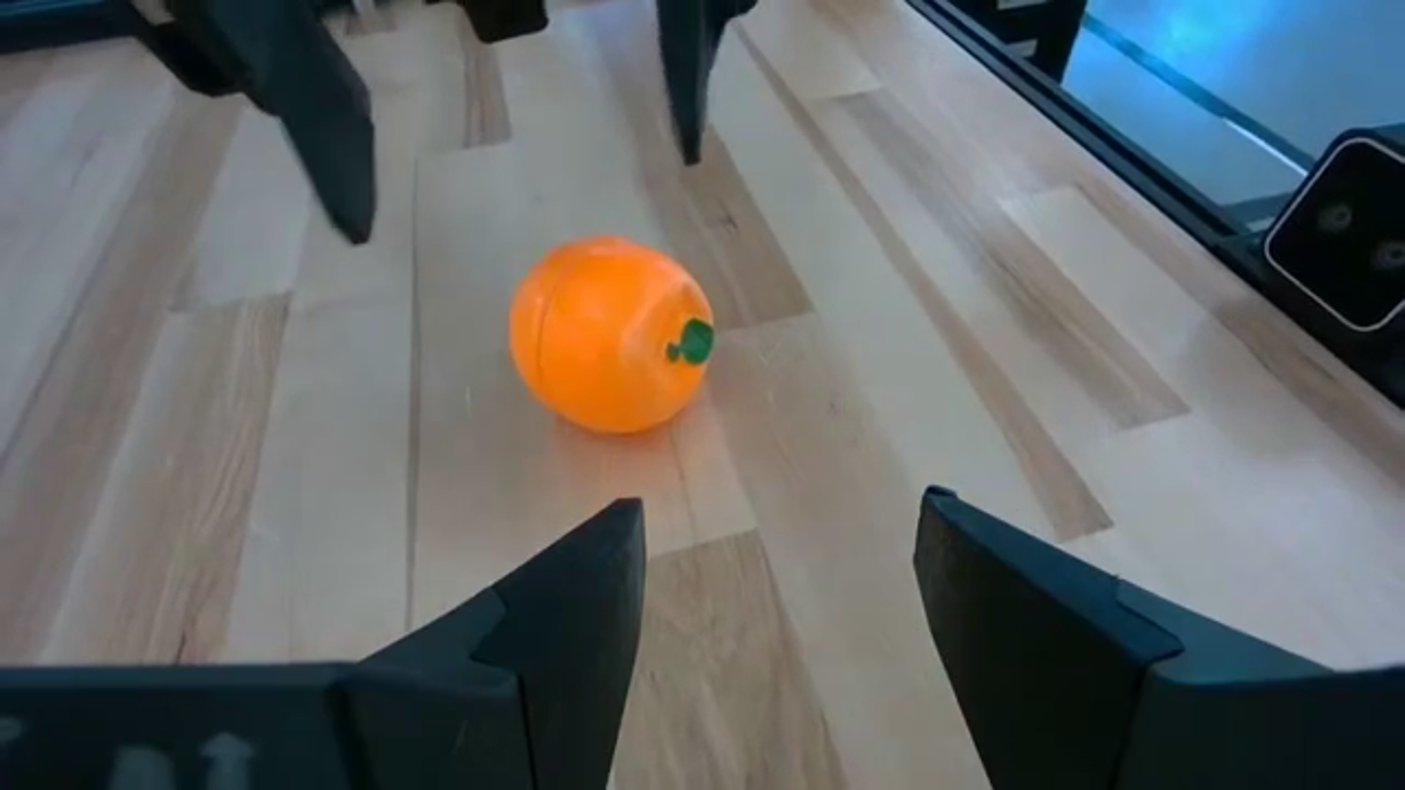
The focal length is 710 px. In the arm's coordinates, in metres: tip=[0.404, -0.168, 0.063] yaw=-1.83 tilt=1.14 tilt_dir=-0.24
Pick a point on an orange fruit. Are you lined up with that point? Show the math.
Orange fruit: at (611, 314)
Spot straight below the gripper: (766, 712)
Gap right in the image ≈ -0.037 m
Gap up in the image ≈ 0.081 m
Image right, in the arm's axes = (cos(yaw), sin(yaw)) = (cos(-1.83), sin(-1.83)) = (-0.256, -0.967)
Image up, in the arm's axes = (-sin(yaw), cos(yaw)) = (0.967, -0.256)
Move = gap right × image right + gap up × image up = -0.037 × (-0.256, -0.967) + 0.081 × (0.967, -0.256) = (0.088, 0.015) m
New position = tip + move = (0.404, -0.168) + (0.088, 0.015) = (0.492, -0.153) m
Length of the move = √(0.088² + 0.015²) = 0.089 m
Lined up (within 0.02 m)? 0.089 ≥ 0.02, so no
